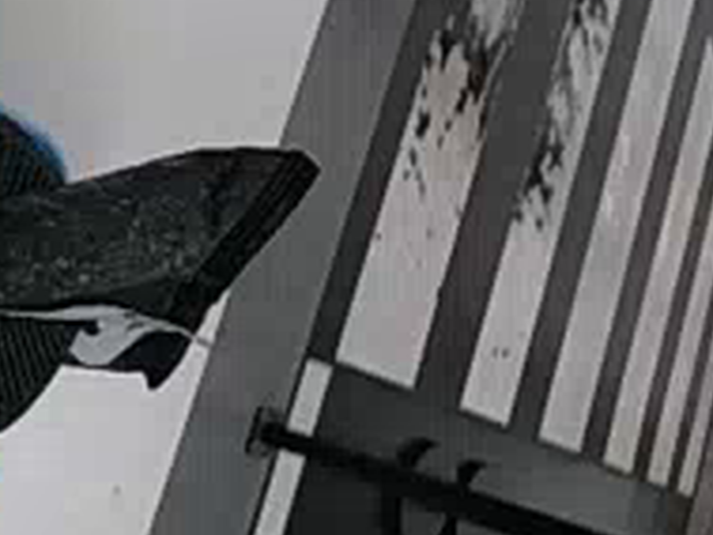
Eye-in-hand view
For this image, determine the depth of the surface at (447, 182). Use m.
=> 2.210 m
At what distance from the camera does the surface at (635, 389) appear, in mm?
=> 4133 mm
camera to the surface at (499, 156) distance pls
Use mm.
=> 2456 mm
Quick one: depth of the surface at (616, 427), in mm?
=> 3943 mm
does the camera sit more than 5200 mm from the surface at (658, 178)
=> No
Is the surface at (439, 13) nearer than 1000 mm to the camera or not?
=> No
